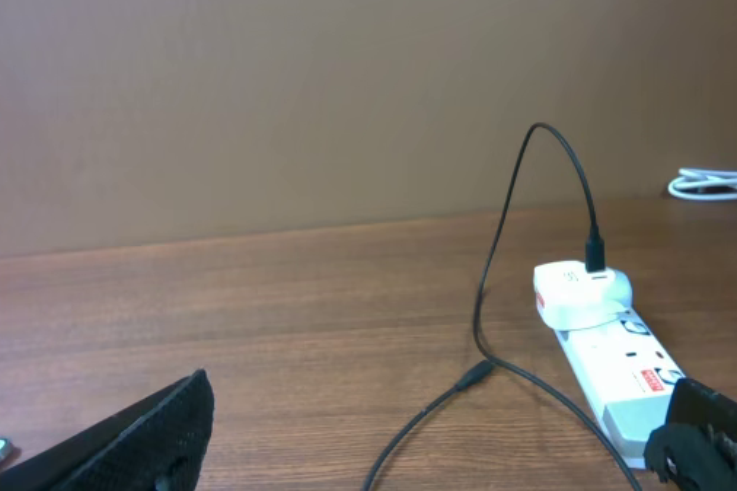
> Check the distance from my fingertips to the phone. Answer in centimetres. Round it. Answer in a sentence.
From the fingertips, the distance to the phone comes to 41 cm.
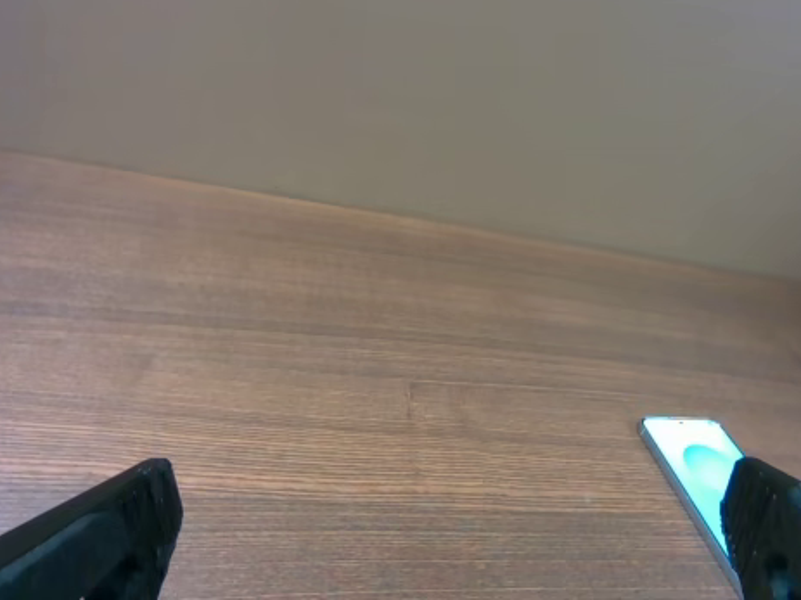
> Check the distance from my fingertips to the phone. Answer in centimetres. Round it. Answer in a sentence.
From the fingertips, the distance to the phone comes to 34 cm.
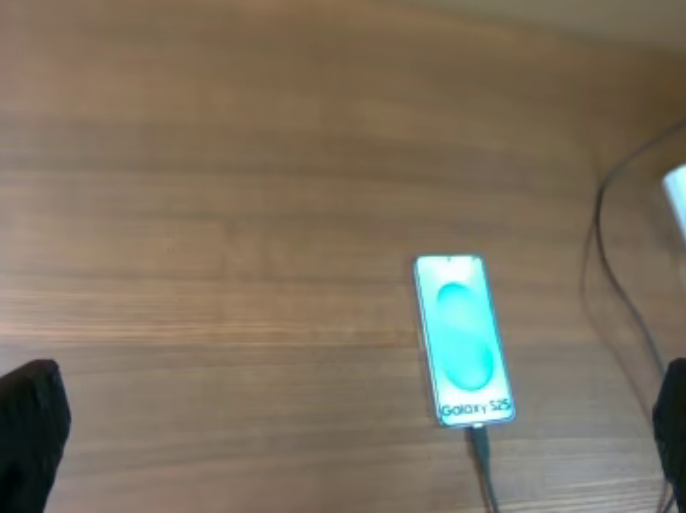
> Check the distance from my fingertips to the phone. Answer in centimetres. Round it. Answer in a sentence.
From the fingertips, the distance to the phone comes to 45 cm.
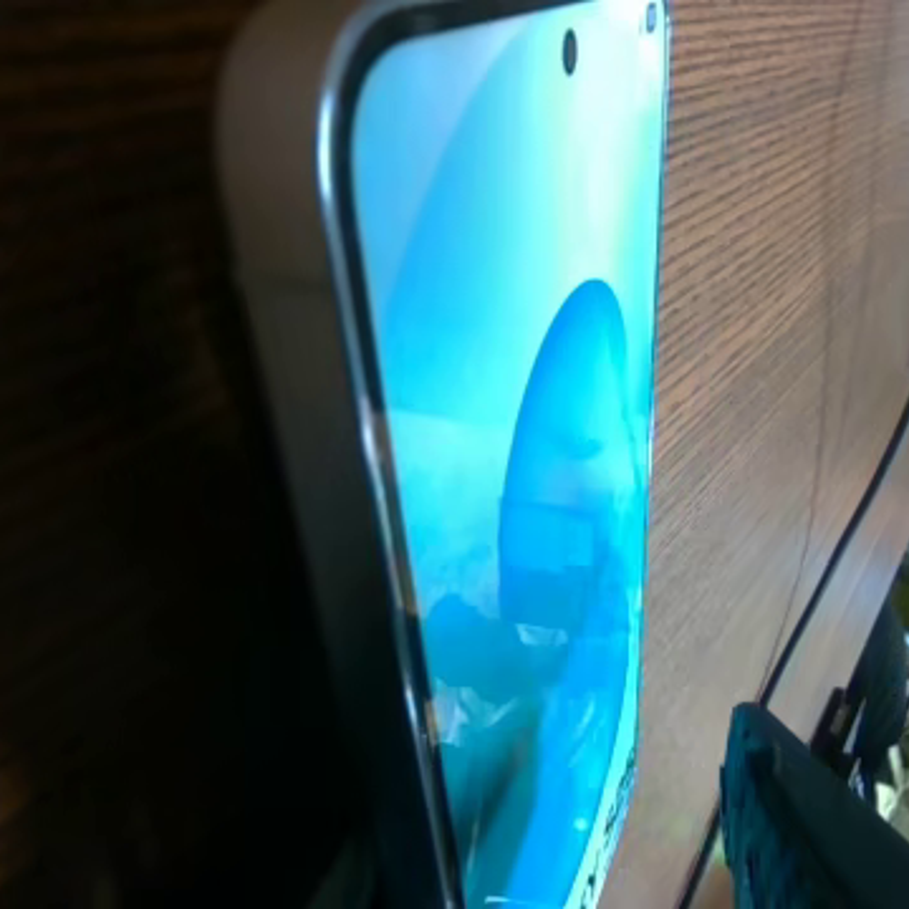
> Check the distance from my fingertips to the phone. Answer in centimetres. Round it. Answer in a sentence.
From the fingertips, the distance to the phone comes to 5 cm.
